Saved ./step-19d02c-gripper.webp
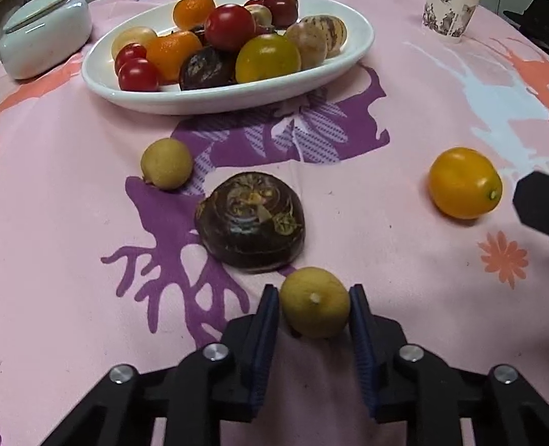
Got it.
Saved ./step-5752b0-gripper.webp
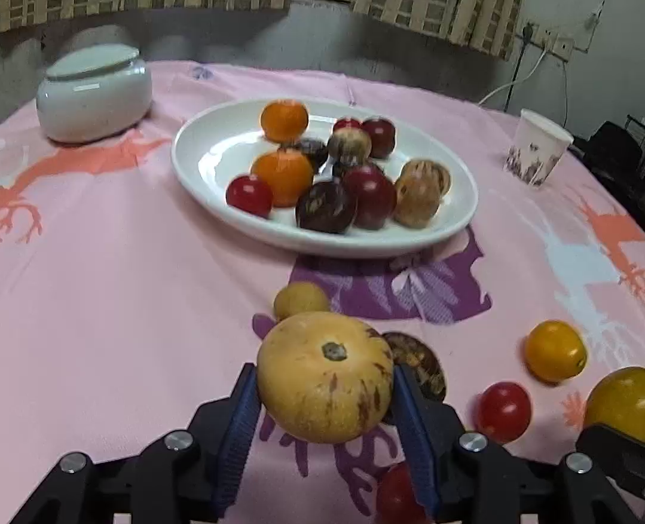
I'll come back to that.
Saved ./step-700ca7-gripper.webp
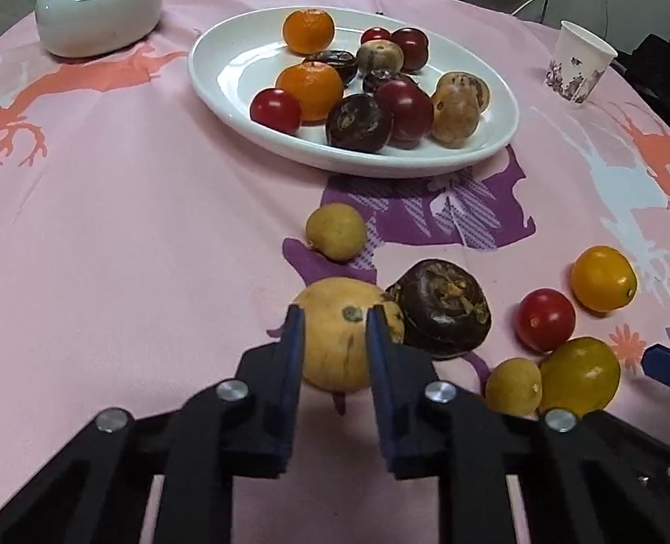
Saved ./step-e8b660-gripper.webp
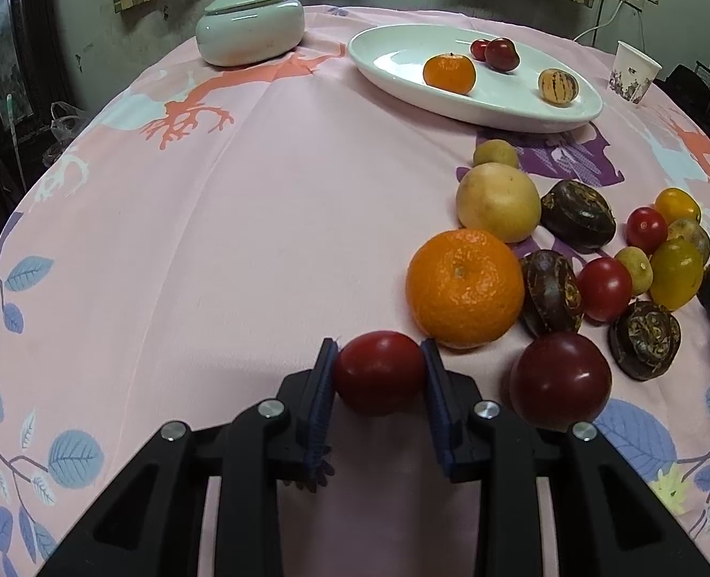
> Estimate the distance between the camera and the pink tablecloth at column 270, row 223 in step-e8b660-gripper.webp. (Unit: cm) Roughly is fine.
About 17 cm.
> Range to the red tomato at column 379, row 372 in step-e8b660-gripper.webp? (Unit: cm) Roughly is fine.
10 cm, roughly.
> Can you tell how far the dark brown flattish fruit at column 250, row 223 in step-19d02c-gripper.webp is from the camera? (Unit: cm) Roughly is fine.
Somewhere near 12 cm.
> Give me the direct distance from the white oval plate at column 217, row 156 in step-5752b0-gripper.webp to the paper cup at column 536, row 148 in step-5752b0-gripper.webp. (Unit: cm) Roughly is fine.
I get 34 cm.
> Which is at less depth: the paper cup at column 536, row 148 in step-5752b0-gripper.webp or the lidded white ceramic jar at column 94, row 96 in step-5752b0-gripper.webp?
The lidded white ceramic jar is nearer.
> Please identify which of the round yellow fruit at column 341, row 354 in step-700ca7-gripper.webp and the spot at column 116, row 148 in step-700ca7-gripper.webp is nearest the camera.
The closer one is the round yellow fruit at column 341, row 354 in step-700ca7-gripper.webp.
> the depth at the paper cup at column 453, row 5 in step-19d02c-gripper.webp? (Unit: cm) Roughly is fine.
About 25 cm.
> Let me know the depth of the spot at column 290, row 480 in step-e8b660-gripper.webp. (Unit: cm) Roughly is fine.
That's 7 cm.
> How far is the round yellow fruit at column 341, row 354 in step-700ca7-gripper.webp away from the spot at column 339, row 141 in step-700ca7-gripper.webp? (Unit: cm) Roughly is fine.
Straight line: 14 cm.
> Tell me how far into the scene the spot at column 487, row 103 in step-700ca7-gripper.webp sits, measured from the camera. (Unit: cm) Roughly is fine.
Somewhere near 26 cm.
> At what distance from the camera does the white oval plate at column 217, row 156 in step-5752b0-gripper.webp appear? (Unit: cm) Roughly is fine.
Roughly 30 cm from the viewpoint.
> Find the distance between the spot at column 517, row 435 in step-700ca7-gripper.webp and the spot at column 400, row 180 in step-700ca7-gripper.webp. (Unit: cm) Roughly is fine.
Roughly 19 cm.
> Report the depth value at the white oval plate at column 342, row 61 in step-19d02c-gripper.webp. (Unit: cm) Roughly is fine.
18 cm, roughly.
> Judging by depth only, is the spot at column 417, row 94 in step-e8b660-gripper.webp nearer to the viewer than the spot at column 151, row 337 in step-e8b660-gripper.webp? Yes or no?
no
